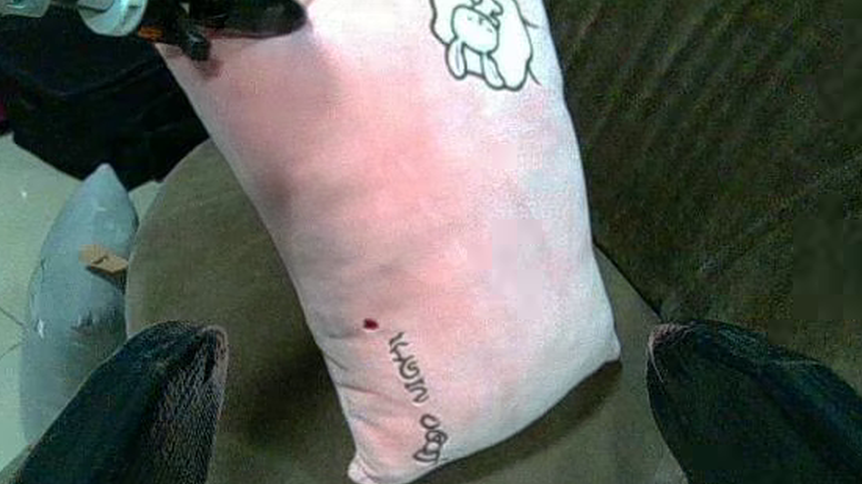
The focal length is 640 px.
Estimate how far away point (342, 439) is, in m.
0.530
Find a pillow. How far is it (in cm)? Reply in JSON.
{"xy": [397, 138], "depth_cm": 41.0}
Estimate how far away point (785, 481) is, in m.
0.073
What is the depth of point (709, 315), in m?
0.561
